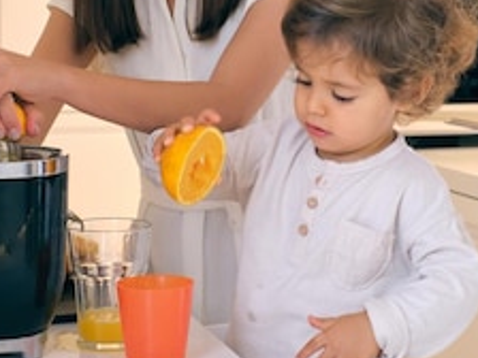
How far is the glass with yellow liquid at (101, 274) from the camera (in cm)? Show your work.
Endpoints: (108, 217), (108, 350)
Real span ≈ 11.5 cm
Apparent span = 350 - 217 = 133 px
Focal length ≈ 1360 px
Distance from the camera = focal length * real span / apparent span = 1360 * 11.5 / 133 = 117.6 cm
